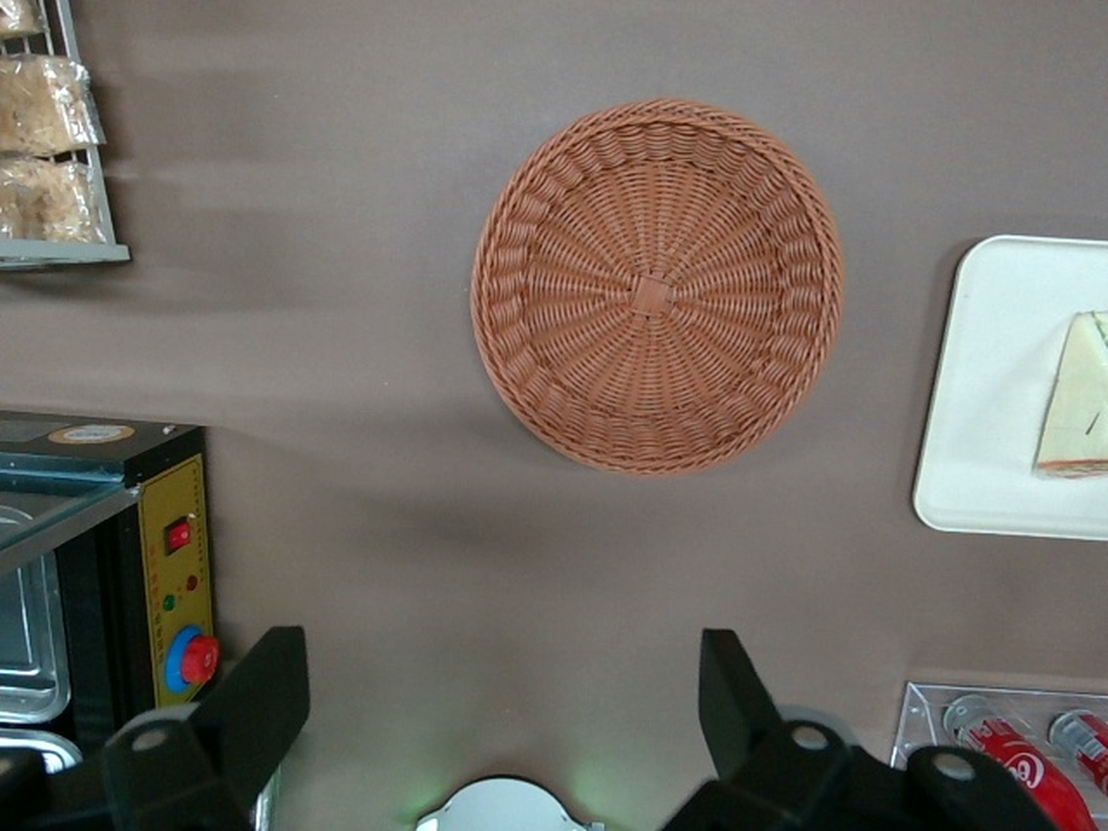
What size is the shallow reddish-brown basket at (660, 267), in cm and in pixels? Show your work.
Actual size ≈ 29.0 cm
Opposite edges: (553, 444), (762, 130)
Size in the image = sqrt((762 - 553)^2 + (444 - 130)^2) = 377 px
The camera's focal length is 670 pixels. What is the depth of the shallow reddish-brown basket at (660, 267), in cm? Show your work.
Depth = focal length * actual size / size in the image = 670 * 29.0 / 377 = 51.5 cm
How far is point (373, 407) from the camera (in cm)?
61.6
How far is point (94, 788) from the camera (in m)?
0.10
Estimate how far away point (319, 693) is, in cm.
68.9
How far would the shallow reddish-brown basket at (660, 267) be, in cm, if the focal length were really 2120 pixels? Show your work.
Depth = focal length * actual size / size in the image = 2120 * 29.0 / 377 = 163.1 cm
